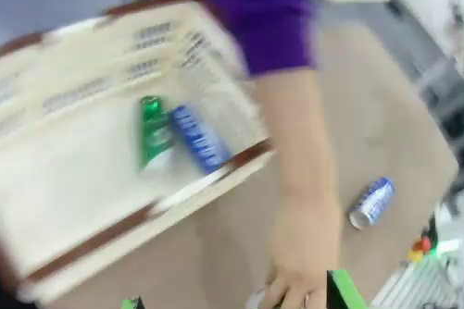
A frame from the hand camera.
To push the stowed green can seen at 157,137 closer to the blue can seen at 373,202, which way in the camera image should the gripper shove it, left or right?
Right.
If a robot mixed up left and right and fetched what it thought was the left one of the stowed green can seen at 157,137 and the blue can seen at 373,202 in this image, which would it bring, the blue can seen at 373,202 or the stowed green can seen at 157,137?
The blue can.
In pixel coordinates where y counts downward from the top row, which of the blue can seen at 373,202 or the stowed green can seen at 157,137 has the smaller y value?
The stowed green can.
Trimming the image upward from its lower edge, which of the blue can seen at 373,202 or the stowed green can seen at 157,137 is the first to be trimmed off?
The blue can.
